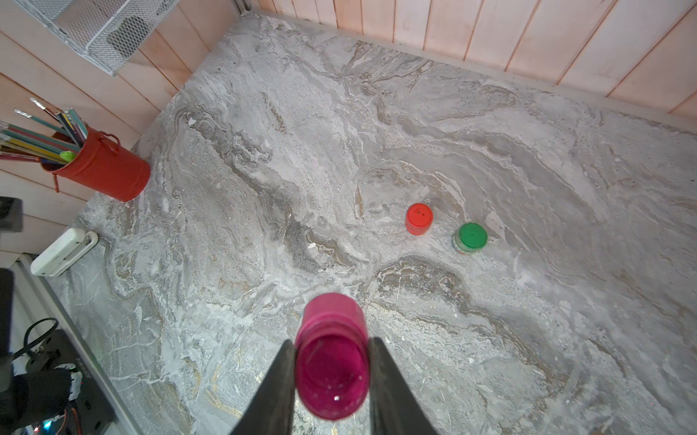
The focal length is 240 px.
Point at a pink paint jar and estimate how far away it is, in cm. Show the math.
Location: (332, 367)
Endpoints: (296, 356), (367, 356)
Size in pixels = 367 - 296 = 71 px
True size ~ 2.5 cm
Distance from the camera = focal length * true size / size in pixels = 240 * 2.5 / 71 = 8.5 cm
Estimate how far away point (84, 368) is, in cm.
38.1
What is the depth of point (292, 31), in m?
0.554
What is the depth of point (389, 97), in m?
0.432
